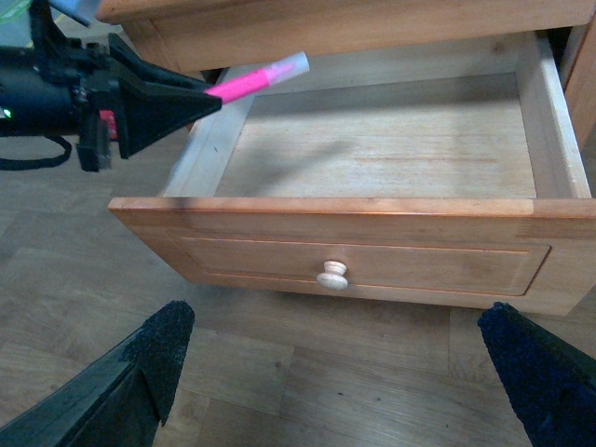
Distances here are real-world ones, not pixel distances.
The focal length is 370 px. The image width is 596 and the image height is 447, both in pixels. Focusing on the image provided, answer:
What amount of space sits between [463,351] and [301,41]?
1.555ft

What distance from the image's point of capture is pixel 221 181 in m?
0.455

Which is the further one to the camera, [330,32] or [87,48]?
[330,32]

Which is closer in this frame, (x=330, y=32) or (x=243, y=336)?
(x=330, y=32)

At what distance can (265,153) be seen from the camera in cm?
46.4

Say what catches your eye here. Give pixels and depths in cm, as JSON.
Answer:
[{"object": "drawer", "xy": [410, 269], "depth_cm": 29.4}, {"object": "marker", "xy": [256, 78], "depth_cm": 28.9}]

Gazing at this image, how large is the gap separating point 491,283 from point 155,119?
0.903ft

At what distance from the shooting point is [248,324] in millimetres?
673

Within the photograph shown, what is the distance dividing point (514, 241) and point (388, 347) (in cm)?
38.9

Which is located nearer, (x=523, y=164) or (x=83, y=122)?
(x=83, y=122)

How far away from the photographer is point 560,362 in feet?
0.244

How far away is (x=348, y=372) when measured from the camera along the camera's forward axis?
0.578 meters

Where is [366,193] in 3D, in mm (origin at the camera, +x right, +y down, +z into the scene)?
(71, -37, 390)

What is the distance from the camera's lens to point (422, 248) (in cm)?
26.5

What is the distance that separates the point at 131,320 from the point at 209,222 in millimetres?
558

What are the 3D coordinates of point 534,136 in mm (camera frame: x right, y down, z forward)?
(223, -87, 348)

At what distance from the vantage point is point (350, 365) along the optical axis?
0.582 metres

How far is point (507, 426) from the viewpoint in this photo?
1.588ft
